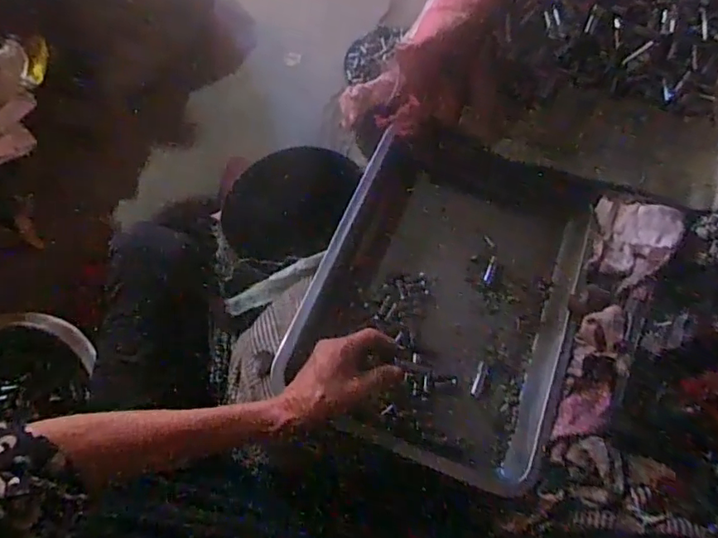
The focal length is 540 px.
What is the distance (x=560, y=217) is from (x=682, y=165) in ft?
0.479

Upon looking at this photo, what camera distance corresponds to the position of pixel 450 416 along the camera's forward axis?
0.571m

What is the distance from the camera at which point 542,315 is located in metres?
0.616

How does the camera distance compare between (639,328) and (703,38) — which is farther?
(703,38)

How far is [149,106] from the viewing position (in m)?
1.204

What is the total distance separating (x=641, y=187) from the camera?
624mm

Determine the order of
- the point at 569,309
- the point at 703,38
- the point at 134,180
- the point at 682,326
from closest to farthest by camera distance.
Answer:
the point at 682,326 < the point at 569,309 < the point at 703,38 < the point at 134,180

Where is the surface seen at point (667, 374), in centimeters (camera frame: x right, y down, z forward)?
(31.1, 10.6, 53.1)

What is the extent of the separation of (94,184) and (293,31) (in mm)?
623

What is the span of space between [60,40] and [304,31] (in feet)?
1.892

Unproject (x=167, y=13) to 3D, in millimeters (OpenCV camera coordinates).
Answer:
(-404, -543, 1175)

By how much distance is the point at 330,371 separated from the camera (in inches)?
19.40

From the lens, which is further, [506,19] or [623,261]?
[506,19]

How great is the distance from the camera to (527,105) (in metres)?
0.694

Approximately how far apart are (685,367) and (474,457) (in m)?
0.227

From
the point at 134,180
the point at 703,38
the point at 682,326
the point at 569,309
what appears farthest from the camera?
the point at 134,180

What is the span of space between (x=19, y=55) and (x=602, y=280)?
985 mm

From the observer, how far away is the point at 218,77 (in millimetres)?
1302

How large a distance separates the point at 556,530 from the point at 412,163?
425 millimetres

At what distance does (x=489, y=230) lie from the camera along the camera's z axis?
2.190ft

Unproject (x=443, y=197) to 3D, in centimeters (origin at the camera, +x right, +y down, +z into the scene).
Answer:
(10.6, -8.9, 67.2)

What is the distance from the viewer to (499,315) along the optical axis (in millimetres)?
627

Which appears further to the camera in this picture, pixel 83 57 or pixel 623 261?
pixel 83 57
